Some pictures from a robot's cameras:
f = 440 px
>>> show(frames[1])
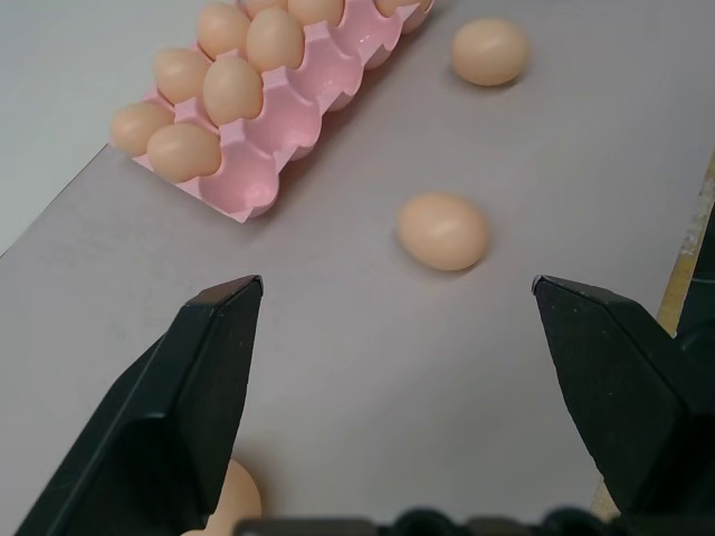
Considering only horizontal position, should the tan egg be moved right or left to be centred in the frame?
right

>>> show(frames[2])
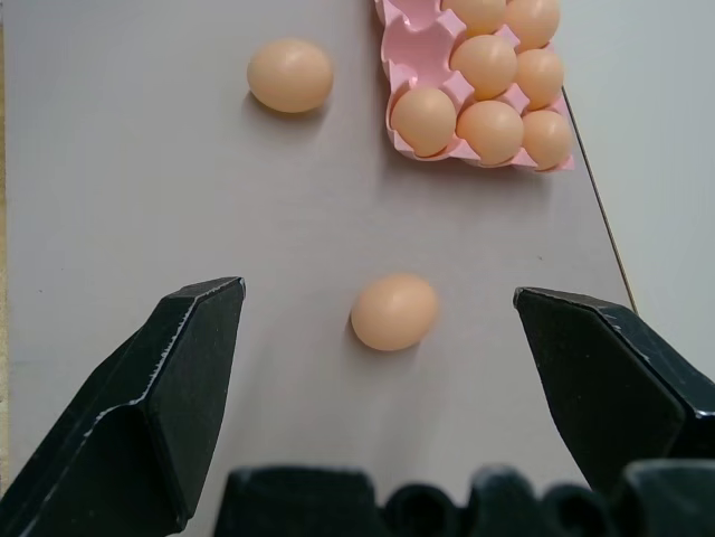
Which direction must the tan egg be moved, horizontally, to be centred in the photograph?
left

